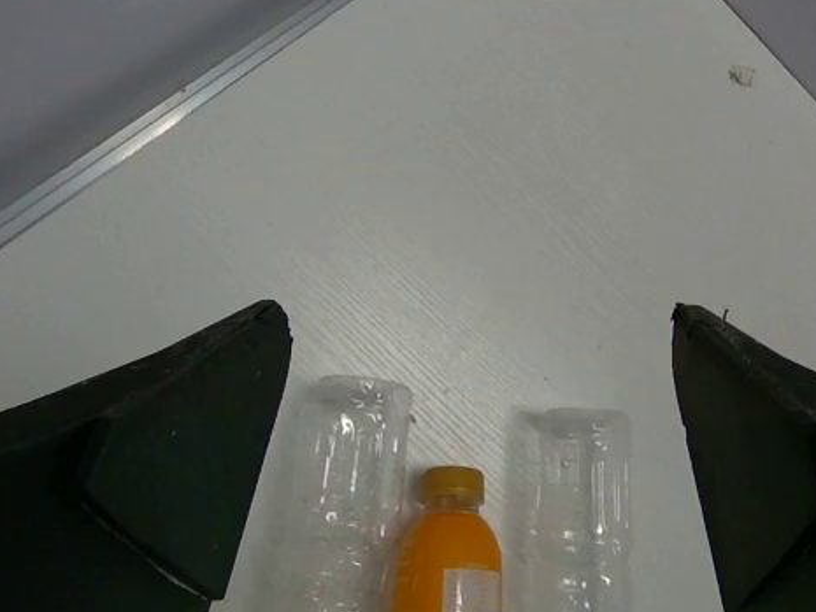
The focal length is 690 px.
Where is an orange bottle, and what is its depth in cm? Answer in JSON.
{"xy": [448, 584], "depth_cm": 38.1}
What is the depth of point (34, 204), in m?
0.427
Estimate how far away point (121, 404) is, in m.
0.089
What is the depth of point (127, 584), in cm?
8.8
